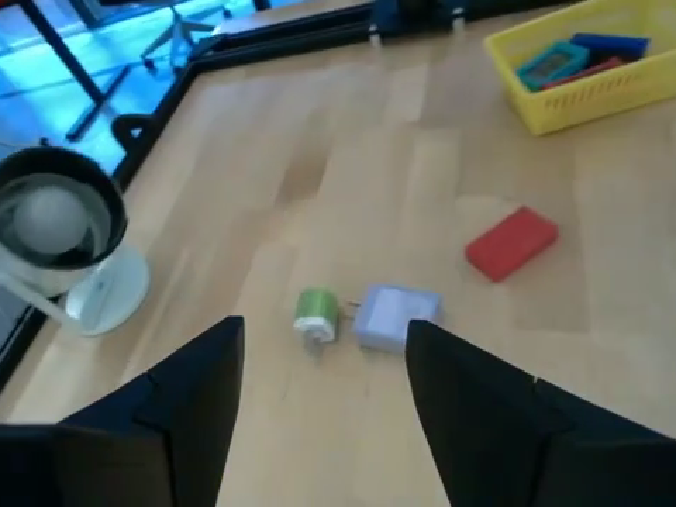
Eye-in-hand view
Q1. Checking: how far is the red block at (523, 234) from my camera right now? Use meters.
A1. 0.351

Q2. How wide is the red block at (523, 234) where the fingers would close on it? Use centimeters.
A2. 3.6

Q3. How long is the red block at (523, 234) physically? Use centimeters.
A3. 6.5

